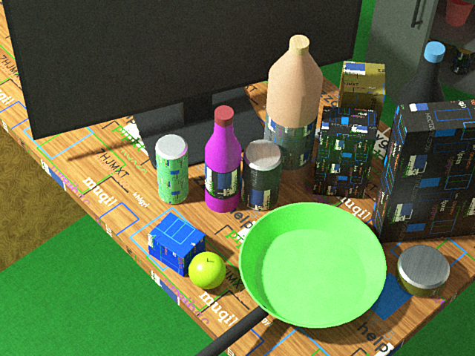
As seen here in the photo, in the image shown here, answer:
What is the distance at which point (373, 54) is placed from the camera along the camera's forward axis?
3127 mm

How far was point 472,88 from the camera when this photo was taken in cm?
312.3

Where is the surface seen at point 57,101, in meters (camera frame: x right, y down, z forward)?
(-0.299, -0.128, 1.593)

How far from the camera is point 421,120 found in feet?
4.64

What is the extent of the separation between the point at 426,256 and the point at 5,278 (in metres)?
1.45

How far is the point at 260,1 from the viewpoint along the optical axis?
5.188 ft

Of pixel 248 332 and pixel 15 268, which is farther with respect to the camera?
pixel 15 268

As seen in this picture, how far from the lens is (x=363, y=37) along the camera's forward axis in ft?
10.75

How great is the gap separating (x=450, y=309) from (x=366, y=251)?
3.700 ft

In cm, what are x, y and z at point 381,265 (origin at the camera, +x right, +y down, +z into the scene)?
(23.5, 14.2, 156.6)

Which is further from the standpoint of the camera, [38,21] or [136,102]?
[136,102]

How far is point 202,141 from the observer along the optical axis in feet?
5.75

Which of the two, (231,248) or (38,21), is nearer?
(38,21)

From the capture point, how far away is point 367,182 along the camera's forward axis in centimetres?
171.7

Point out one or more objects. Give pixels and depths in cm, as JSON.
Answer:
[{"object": "pan", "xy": [306, 269], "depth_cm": 159.8}]

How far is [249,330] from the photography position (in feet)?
4.87

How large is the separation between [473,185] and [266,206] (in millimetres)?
354

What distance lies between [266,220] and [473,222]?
351 millimetres
